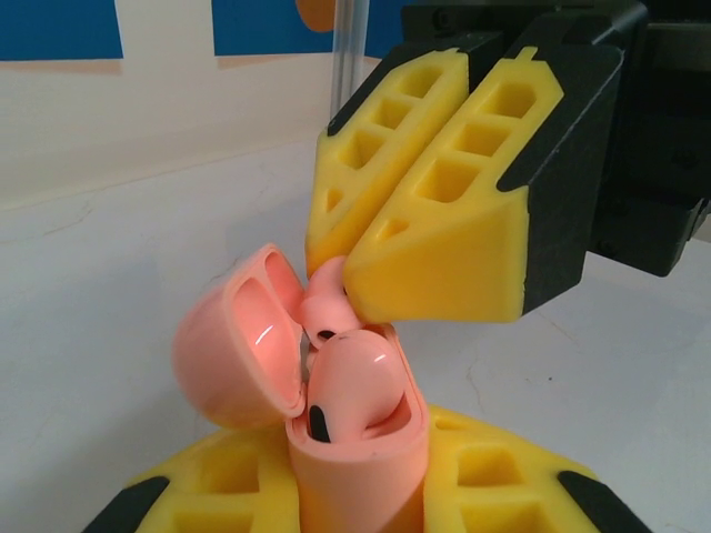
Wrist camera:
Operator: Is pixel <462, 252> nearer to the camera than the salmon-pink charging case at <358, 472>, or the other way round?
Robot: Looks like the salmon-pink charging case at <358, 472>.
Operator: Find the distance between pixel <249, 20> and the camera.
Robot: 59.5 cm from the camera.
Operator: Does pixel <512, 419> fall at a range of less than 21 cm from the camera?
Robot: No
Operator: In the actual world, pixel <164, 124> is how far from the salmon-pink charging case at <358, 472>?
Robot: 58.9 cm
